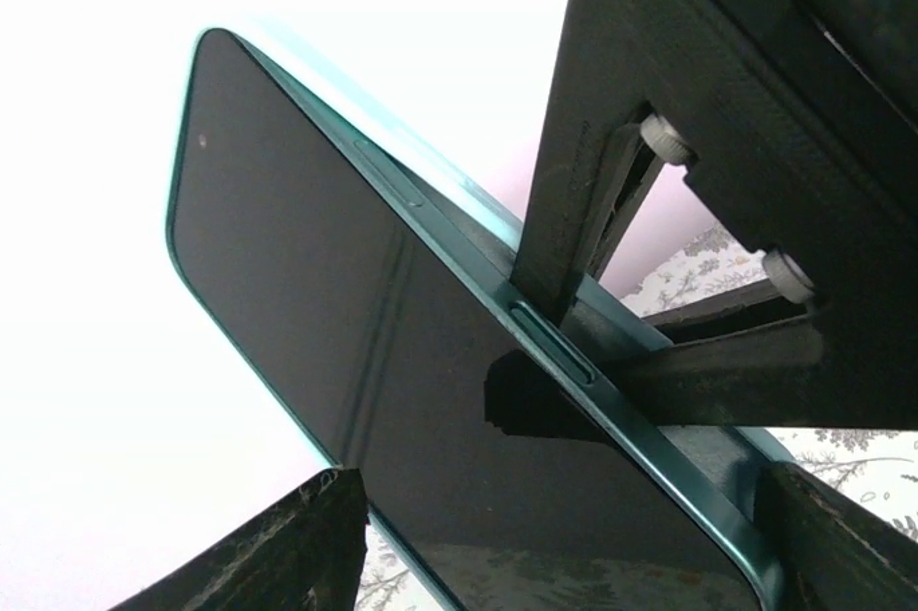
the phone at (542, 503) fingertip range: 0.011 metres
